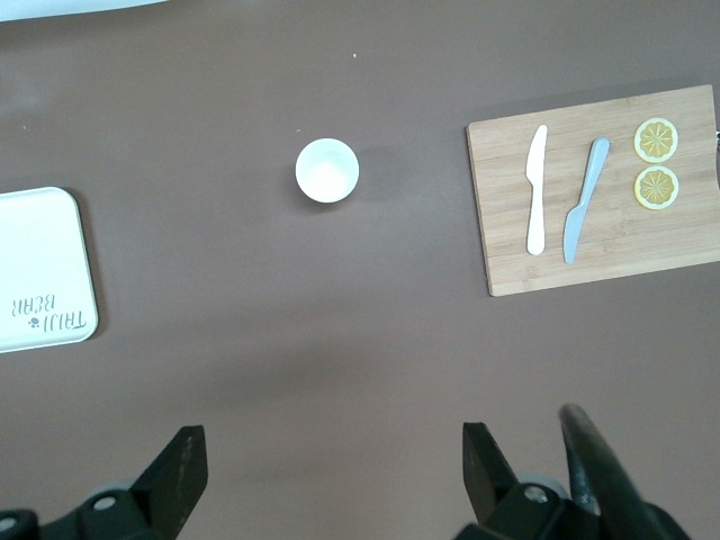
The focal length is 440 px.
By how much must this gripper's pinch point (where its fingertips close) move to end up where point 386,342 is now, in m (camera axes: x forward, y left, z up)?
(0.454, -0.044, -0.040)

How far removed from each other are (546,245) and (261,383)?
1.452 ft

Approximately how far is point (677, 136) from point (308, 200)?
1.662ft

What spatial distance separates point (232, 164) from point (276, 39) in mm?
181

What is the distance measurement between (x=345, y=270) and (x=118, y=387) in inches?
14.64

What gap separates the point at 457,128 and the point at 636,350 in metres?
0.402

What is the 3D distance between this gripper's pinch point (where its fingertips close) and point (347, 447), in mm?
503

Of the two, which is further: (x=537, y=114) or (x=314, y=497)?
(x=314, y=497)

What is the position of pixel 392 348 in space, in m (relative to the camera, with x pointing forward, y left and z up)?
(0.618, -0.041, -0.108)

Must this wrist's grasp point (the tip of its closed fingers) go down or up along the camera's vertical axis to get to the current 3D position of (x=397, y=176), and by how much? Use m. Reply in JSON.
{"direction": "up", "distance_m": 0.192}

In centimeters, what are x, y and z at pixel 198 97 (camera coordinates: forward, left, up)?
(59.9, 22.8, 24.2)

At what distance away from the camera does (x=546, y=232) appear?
593 millimetres

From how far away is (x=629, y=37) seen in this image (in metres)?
0.585

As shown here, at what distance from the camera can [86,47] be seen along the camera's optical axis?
1.958ft

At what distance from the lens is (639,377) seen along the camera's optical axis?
0.615 meters

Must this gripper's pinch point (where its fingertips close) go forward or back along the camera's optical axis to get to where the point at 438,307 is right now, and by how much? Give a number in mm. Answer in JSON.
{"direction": "forward", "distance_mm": 449}

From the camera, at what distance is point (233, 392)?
62.5cm

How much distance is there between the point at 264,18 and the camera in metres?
0.592

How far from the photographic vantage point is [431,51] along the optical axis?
0.591 meters

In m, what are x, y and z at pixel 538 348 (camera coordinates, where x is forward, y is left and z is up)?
(0.614, -0.248, -0.108)

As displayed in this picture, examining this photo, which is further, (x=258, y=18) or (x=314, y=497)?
(x=314, y=497)

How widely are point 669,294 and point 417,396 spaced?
383 mm

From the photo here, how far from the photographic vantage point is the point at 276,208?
0.608 metres

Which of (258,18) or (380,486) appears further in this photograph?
(380,486)

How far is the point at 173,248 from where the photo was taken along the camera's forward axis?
0.613 m
